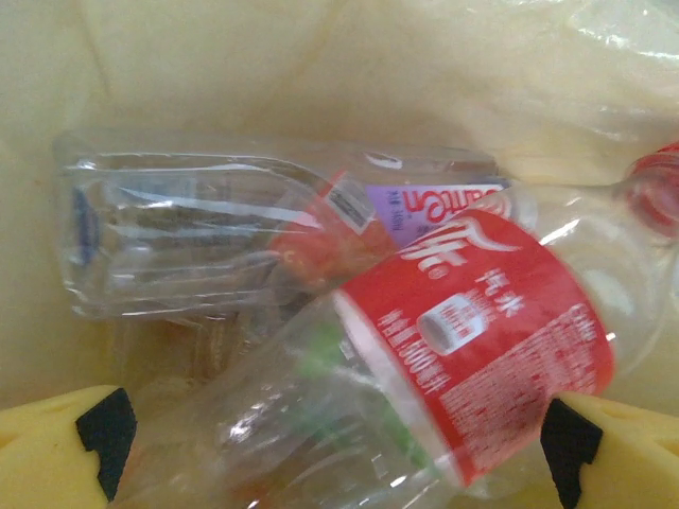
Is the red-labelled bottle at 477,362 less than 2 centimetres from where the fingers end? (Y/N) N
